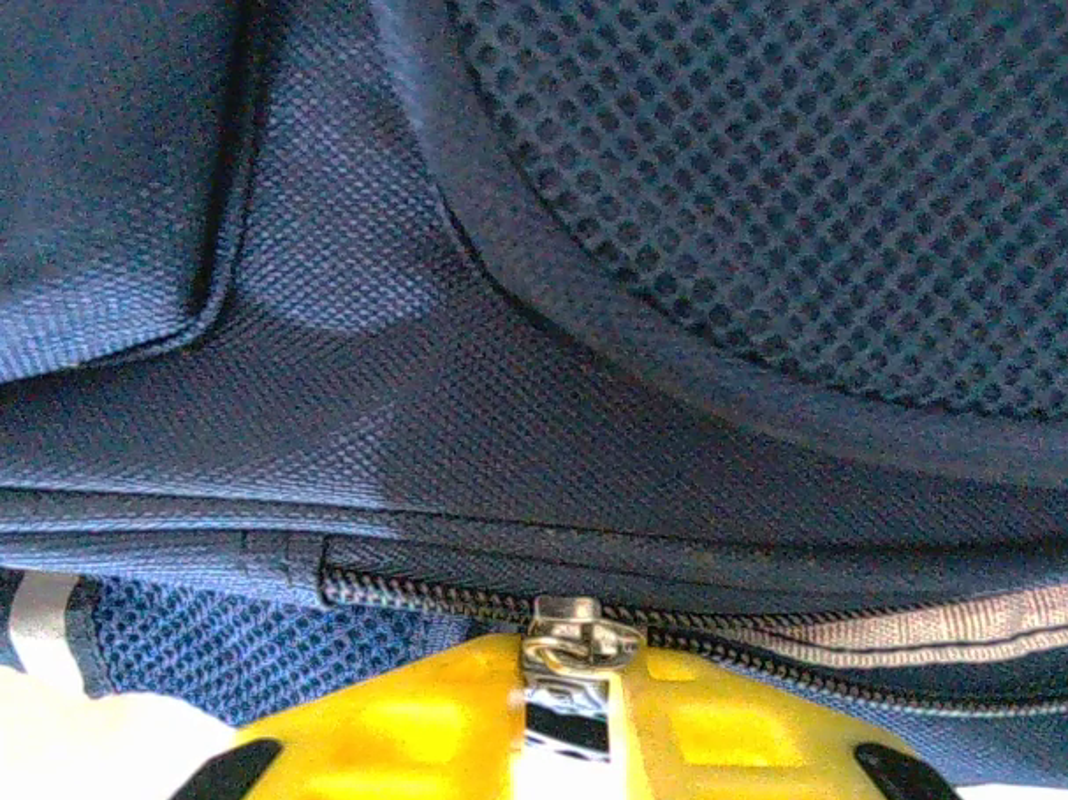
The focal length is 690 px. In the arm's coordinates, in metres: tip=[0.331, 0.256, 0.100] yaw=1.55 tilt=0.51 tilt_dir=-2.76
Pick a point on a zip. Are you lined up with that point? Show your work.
Zip: pixel (678, 632)
Where the gripper would land: (569, 669)
Gap right in the image ≈ 0.014 m
Gap up in the image ≈ 0.006 m
Image right, in the arm's axes = (cos(yaw), sin(yaw)) = (cos(1.55), sin(1.55)) = (0.021, 1.000)
Image up, in the arm's axes = (-sin(yaw), cos(yaw)) = (-1.000, 0.021)
Move = gap right · image right + gap up · image up = 0.014 · (0.021, 1.000) + 0.006 · (-1.000, 0.021) = (-0.006, 0.014) m
New position = tip + move = (0.331, 0.256) + (-0.006, 0.014) = (0.325, 0.270) m
Distance to move = √((-0.006)² + 0.014²) = 0.015 m
Lined up (within 0.02 m)? 0.015 < 0.02, so yes
